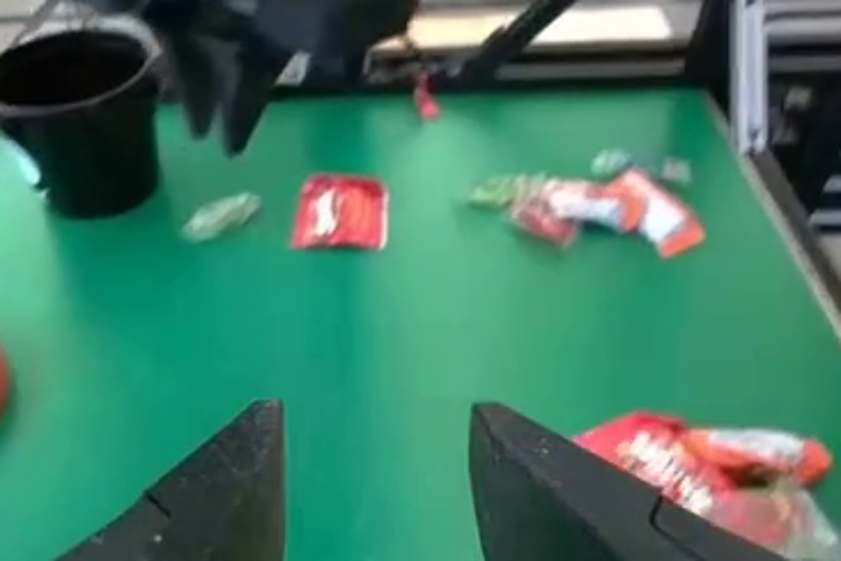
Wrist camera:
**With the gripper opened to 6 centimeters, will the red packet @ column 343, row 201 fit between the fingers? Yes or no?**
No

